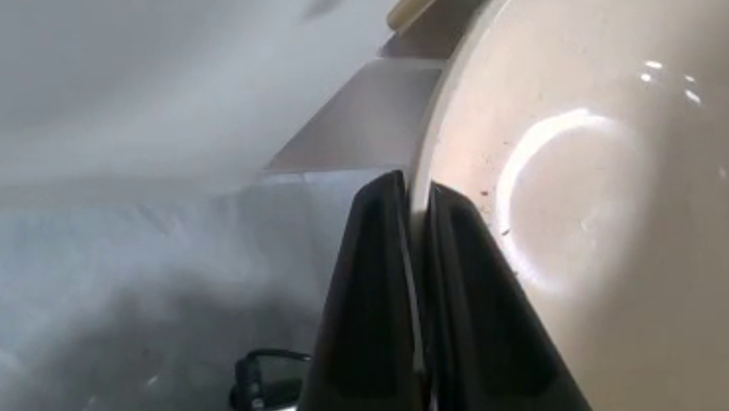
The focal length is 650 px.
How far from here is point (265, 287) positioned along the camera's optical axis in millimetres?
809

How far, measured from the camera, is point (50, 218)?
0.71 m

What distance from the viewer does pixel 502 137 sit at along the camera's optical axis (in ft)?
0.53

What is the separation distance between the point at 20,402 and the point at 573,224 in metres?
0.69

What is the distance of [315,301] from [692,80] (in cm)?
70.2

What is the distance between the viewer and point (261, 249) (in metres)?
0.81

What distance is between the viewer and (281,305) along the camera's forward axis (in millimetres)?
814

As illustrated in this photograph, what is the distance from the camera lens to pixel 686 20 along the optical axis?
15.8 cm

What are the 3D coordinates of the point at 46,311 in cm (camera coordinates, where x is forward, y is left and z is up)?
(69.5, 35.0, -11.6)

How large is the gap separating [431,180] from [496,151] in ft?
0.15

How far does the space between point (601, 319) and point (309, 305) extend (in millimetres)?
679

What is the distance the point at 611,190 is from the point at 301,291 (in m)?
0.68

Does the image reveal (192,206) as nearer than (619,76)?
No

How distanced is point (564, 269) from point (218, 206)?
0.67 m

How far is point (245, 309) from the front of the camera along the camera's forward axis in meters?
0.79

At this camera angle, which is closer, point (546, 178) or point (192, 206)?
point (546, 178)

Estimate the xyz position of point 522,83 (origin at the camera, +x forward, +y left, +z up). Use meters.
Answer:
(0.155, -0.038, 0.029)

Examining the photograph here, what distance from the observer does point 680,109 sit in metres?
0.17

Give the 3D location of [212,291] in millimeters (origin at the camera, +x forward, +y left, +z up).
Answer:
(778, 186, -105)

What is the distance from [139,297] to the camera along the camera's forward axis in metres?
0.74

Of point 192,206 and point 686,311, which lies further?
point 192,206
